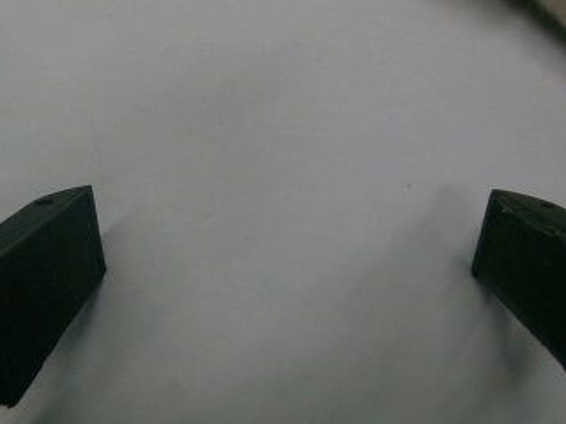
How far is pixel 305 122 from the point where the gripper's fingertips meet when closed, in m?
0.034

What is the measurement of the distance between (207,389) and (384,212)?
6.3 cm

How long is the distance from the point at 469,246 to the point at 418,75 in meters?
0.060

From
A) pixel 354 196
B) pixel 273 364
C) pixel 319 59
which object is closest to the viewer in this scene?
pixel 273 364

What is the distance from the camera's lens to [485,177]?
11.3cm

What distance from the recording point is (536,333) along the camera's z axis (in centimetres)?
7.2

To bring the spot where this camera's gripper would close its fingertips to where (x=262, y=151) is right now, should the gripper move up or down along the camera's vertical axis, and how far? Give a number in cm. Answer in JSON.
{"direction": "up", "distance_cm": 2.4}

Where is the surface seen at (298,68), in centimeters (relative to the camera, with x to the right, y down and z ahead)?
(0.5, -4.7, 12.5)

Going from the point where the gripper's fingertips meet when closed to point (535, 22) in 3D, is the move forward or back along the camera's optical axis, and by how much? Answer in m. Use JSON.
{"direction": "forward", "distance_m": 0.031}

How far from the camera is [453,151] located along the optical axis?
116 millimetres

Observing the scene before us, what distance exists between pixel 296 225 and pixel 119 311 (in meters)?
0.049

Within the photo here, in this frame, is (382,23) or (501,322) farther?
(382,23)

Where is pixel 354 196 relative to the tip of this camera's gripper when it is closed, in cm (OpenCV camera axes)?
(1.5, -1.1, -0.6)

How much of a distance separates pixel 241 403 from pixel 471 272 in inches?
2.56

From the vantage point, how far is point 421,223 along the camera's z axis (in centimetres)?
10.5

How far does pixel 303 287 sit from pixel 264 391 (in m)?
0.025

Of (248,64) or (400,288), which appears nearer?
(400,288)

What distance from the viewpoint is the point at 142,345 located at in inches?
3.39

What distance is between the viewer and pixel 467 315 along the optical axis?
9.6 centimetres

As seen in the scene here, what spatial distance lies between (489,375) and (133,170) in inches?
4.04

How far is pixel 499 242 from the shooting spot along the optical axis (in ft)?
0.264

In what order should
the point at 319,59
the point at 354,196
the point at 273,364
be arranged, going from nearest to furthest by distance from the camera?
the point at 273,364, the point at 354,196, the point at 319,59

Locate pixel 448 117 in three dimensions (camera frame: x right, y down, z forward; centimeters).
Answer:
(5.1, -2.9, 12.2)

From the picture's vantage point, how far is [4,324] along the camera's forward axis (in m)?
0.056

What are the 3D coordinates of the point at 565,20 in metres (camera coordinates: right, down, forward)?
(0.099, -0.068, 0.140)

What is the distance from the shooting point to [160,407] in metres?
0.081
